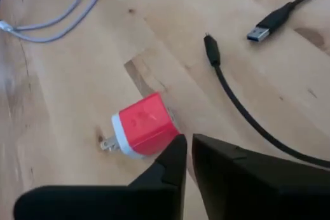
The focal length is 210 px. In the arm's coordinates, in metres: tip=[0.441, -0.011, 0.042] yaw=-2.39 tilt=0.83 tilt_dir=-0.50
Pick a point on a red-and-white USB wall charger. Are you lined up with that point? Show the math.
Red-and-white USB wall charger: at (143, 126)
Going straight down, the gripper lands at: (202, 156)
Offset right in the image ≈ -0.032 m
Offset up in the image ≈ 0.016 m
Image right, in the arm's axes = (cos(yaw), sin(yaw)) = (cos(-2.39), sin(-2.39)) = (-0.731, -0.683)
Image up, in the arm's axes = (-sin(yaw), cos(yaw)) = (0.683, -0.731)
Move = offset right × image right + offset up × image up = -0.032 × (-0.731, -0.683) + 0.016 × (0.683, -0.731) = (0.034, 0.010) m
Goal = tip + move = (0.441, -0.011) + (0.034, 0.010) = (0.475, -0.001) m
Distance to move = √(0.034² + 0.010²) = 0.035 m
Lined up (within 0.02 m)? 0.035 ≥ 0.02, so no
